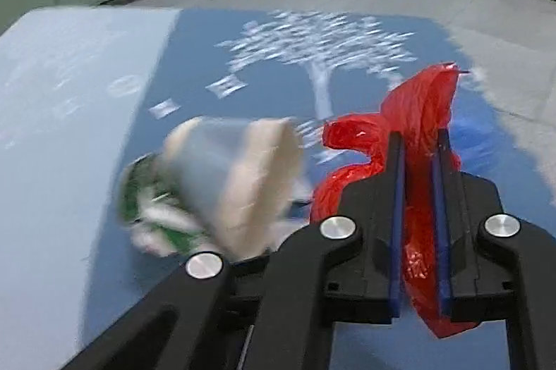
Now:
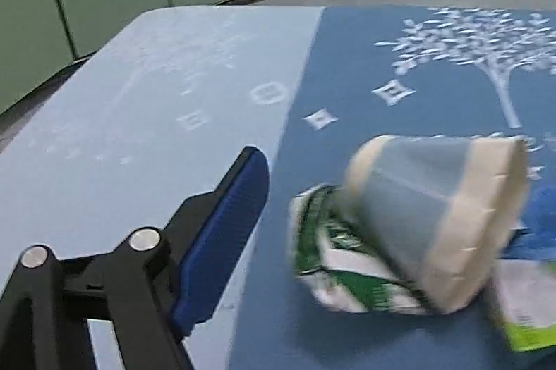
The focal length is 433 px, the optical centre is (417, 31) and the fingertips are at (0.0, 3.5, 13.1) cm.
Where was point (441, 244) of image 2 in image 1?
[226, 202]
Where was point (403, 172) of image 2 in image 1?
[201, 146]
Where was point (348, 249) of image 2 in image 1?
[167, 205]
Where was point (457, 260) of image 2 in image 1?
[239, 214]
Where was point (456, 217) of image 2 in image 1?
[237, 180]
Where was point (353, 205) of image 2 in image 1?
[173, 172]
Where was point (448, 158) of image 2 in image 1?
[231, 134]
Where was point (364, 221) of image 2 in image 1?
[180, 185]
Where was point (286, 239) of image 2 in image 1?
[118, 199]
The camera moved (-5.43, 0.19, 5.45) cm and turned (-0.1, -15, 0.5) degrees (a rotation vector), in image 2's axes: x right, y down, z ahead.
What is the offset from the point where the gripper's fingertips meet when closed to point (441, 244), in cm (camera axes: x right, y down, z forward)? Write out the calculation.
In image 1: (226, 202)
Lens distortion: too large to triangulate
Depth ≈ 16.6 cm
Right of the camera ≈ 1.0 cm
Down from the camera ≈ 9.0 cm
Offset = (right, down, depth) − fingertips = (1.0, 9.0, 16.6) − (0.0, 3.5, 13.1) = (1.0, 5.5, 3.5) cm
Between the fingers? no
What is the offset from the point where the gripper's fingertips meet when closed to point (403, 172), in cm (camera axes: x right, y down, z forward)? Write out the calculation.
In image 1: (201, 146)
Lens distortion: too large to triangulate
Depth ≈ 19.0 cm
Right of the camera ≈ -0.6 cm
Down from the camera ≈ 6.4 cm
Offset = (right, down, depth) − fingertips = (-0.6, 6.4, 19.0) − (0.0, 3.5, 13.1) = (-0.6, 2.9, 5.9) cm
Between the fingers? no
